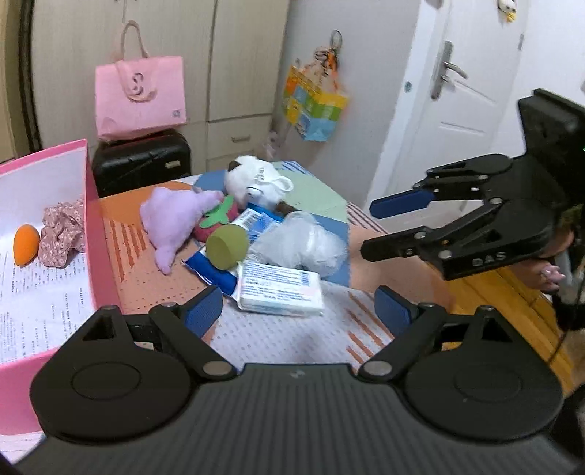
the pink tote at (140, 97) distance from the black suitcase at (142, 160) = 21.5 centimeters
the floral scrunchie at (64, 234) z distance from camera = 22.4 centimeters
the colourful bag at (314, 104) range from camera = 84.9 centimeters
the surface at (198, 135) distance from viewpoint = 106.5 centimeters
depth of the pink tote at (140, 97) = 70.5 centimeters
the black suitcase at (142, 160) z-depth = 74.7 centimeters
